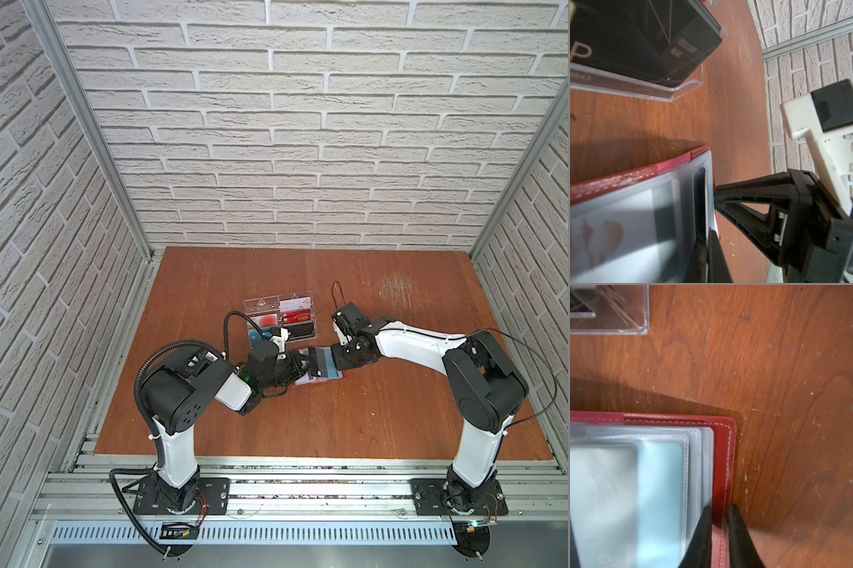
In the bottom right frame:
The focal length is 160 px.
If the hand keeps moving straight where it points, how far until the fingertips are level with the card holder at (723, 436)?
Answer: 1.5 centimeters
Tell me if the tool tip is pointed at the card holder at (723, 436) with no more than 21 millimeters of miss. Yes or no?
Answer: no
